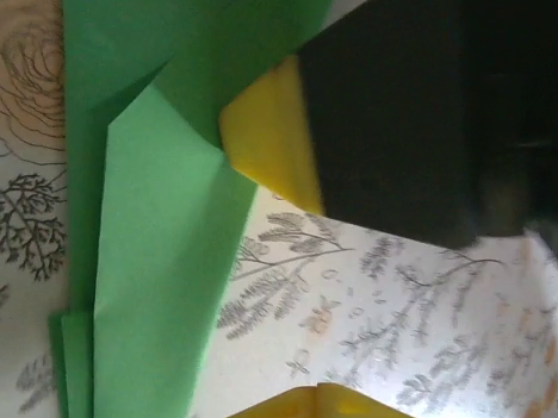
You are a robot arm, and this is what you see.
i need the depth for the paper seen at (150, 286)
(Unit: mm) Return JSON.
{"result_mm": 119}
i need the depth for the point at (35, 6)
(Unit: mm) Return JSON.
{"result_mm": 101}
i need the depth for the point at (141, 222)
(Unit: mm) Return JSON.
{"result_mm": 116}
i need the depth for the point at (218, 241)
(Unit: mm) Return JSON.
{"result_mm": 131}
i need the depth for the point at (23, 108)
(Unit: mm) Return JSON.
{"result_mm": 101}
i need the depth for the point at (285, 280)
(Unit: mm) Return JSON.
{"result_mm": 151}
